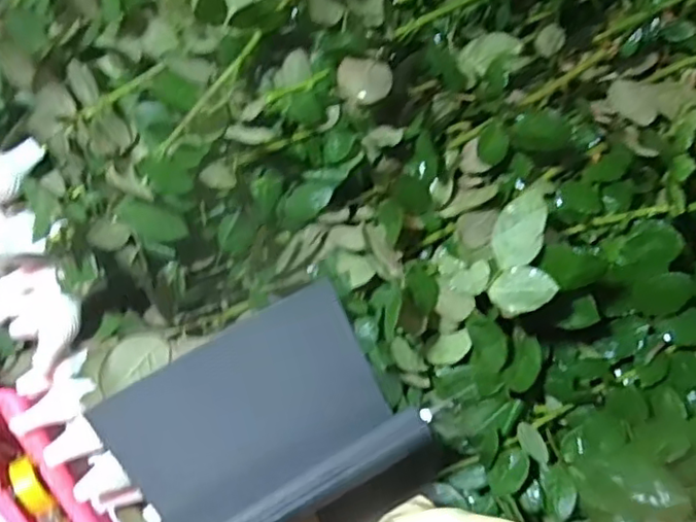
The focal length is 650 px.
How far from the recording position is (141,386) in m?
0.495

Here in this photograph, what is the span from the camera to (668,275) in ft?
1.852

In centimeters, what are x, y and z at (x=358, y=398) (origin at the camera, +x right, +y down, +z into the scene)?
(0.9, 11.9, 55.2)

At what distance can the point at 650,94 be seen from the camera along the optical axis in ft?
2.044

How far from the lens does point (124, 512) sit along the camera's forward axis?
1.804 ft

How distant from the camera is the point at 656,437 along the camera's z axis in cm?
54.5

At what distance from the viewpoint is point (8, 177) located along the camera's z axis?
22.01 inches

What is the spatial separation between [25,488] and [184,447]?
0.448 feet

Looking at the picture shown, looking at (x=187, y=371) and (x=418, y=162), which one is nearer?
(x=187, y=371)

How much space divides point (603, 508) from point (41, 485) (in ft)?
1.552

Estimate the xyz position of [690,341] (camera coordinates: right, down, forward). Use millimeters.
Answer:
(310, 73, 591)

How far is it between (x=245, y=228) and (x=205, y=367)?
0.137 meters

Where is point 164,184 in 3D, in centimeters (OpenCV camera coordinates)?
(-15.8, -6.5, 55.7)

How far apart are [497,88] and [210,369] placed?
37.3 centimetres

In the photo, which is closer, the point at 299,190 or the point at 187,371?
the point at 187,371

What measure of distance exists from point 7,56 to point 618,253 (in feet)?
1.760

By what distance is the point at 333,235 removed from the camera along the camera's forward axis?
0.558m

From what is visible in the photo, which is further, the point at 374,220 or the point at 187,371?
the point at 374,220

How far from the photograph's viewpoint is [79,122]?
1.828ft

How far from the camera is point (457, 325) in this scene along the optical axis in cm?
55.2

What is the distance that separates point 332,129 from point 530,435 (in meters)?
0.327
